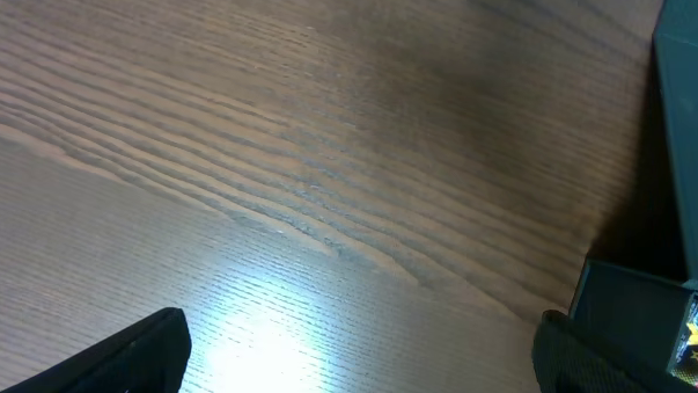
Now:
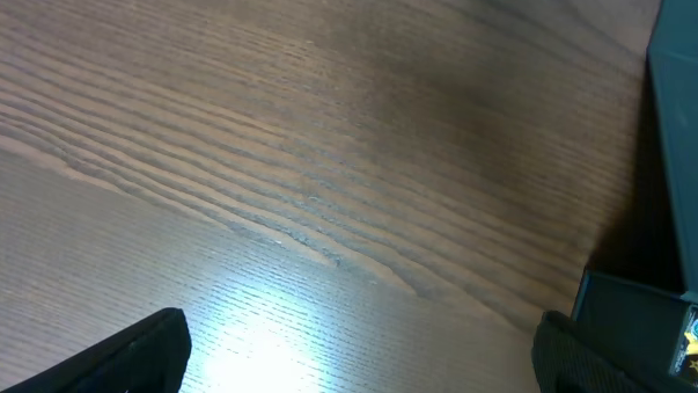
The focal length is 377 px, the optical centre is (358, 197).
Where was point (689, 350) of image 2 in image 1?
[691, 341]
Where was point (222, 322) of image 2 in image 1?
[224, 312]
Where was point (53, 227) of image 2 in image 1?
[53, 217]
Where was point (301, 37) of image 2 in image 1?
[302, 23]
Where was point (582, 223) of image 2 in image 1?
[586, 212]
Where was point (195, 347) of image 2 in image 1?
[196, 338]
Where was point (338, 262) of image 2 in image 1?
[340, 251]
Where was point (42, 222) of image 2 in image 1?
[41, 211]
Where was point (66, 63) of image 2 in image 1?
[63, 49]
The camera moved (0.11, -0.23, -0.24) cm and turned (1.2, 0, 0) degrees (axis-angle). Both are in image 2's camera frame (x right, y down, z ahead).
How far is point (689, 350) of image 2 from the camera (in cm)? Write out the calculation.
In image 1: (691, 341)
Lens distortion: small
Corrected for the turn = (691, 341) rotated by (-1.2, 0, 0) degrees = (694, 350)
Shift in x = 694 − 689 = 5 px, too small to triangulate
Depth by eye ≈ 21.2 cm
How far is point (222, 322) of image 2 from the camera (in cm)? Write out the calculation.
In image 1: (224, 312)
Lens distortion: small
Corrected for the turn = (224, 312) rotated by (-1.2, 0, 0) degrees = (223, 321)
Shift in x = 223 − 222 = 1 px, too small to triangulate
Depth by eye ≈ 26.4 cm
